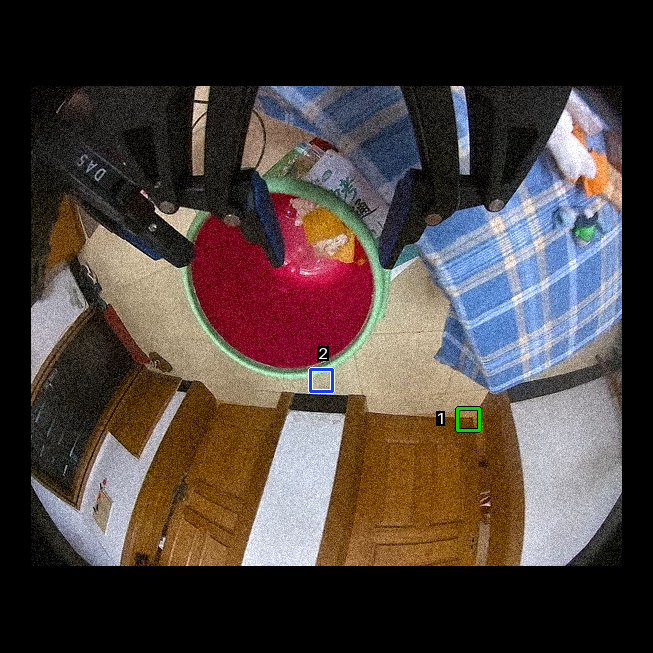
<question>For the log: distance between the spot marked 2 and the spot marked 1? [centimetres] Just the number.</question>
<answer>107.7</answer>
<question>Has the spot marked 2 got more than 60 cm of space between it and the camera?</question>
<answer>yes</answer>
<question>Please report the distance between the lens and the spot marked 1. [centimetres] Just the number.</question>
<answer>126.5</answer>
